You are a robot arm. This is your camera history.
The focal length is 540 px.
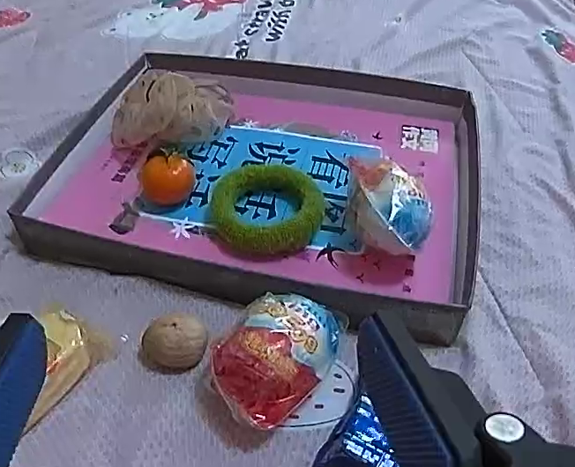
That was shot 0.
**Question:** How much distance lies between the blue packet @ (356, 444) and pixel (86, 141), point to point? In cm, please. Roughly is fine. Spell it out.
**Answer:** thirty-one centimetres

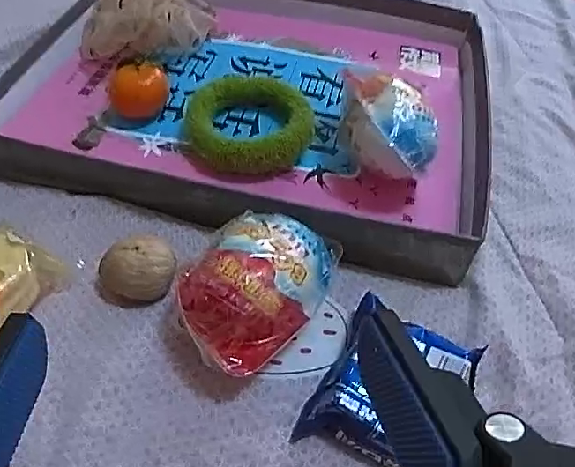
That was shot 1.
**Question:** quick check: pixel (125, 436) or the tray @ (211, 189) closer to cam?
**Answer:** pixel (125, 436)

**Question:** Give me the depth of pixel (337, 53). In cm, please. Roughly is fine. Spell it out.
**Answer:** thirty-eight centimetres

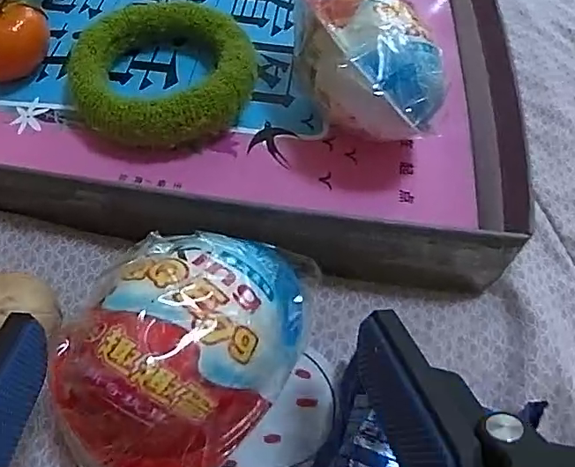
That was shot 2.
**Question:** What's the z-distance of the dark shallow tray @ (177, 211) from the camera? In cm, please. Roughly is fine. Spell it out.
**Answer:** sixteen centimetres

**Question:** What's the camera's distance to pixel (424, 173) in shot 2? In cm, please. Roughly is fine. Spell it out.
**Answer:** twenty centimetres

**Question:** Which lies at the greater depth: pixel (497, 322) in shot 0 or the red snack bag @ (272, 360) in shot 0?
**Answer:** pixel (497, 322) in shot 0

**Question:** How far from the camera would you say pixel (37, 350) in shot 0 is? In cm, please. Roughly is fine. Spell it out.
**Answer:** eleven centimetres

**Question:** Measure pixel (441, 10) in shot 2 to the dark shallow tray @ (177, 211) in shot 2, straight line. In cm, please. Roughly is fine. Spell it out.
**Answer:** eighteen centimetres

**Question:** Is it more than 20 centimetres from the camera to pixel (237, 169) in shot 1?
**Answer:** yep

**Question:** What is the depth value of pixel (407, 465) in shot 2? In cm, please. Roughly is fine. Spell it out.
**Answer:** nine centimetres

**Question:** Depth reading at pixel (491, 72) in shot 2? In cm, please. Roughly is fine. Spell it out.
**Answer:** twenty-one centimetres

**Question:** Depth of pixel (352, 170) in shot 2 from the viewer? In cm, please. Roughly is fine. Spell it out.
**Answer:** twenty centimetres

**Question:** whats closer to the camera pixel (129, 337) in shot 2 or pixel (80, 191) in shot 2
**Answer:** pixel (129, 337) in shot 2

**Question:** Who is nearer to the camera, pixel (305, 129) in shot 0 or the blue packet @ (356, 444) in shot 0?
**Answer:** the blue packet @ (356, 444) in shot 0

